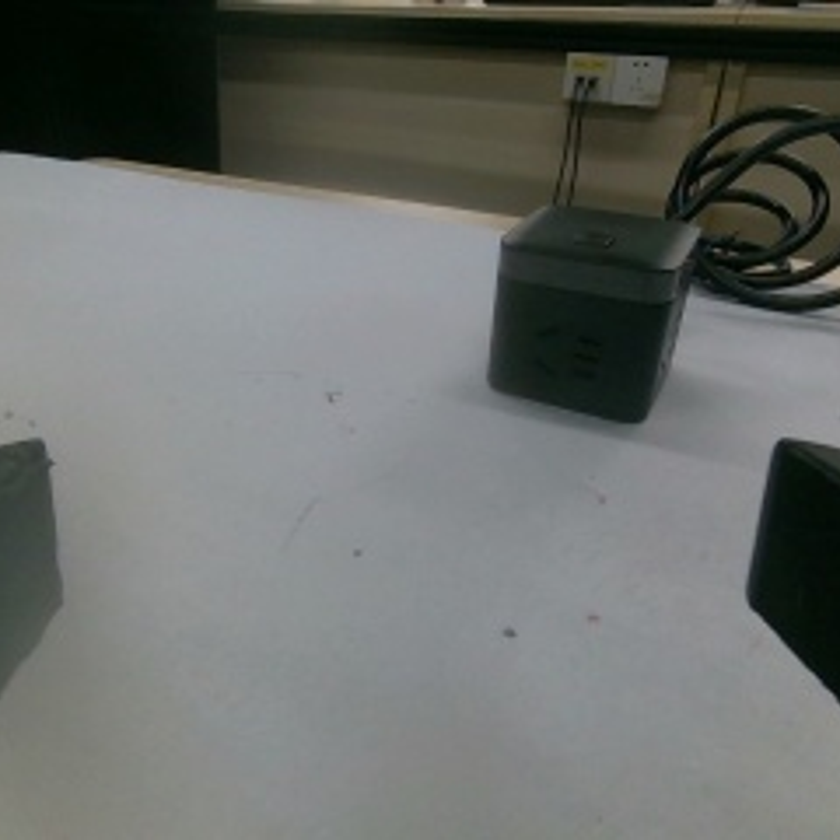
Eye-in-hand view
I'm curious how wide the dark grey power adapter is. Tell me briefly.
Close to 59mm.
Give me the depth of the dark grey power adapter. Answer in a sentence.
That's 245mm.
